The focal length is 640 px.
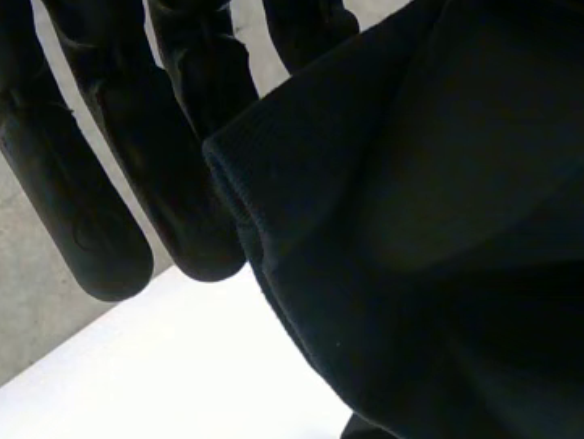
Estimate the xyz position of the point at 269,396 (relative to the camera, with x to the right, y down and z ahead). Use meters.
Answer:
(-0.014, 0.109, 0.381)

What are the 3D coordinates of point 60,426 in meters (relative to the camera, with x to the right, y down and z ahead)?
(-0.180, 0.161, 0.475)

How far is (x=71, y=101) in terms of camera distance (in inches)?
24.25

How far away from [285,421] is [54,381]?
11.47 inches

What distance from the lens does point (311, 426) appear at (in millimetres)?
337

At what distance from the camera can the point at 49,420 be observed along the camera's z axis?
1.614 feet

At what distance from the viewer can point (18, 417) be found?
0.52 metres

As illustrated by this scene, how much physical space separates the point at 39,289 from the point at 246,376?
296 millimetres

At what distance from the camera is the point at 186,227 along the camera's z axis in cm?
13.9

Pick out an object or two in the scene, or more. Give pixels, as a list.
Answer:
- stitched hem [246,211]

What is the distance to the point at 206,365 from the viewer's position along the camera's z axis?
45.5 cm

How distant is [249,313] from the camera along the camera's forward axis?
1.618 ft

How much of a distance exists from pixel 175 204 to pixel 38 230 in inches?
20.42

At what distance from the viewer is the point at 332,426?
327mm

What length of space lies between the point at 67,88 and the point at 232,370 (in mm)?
337
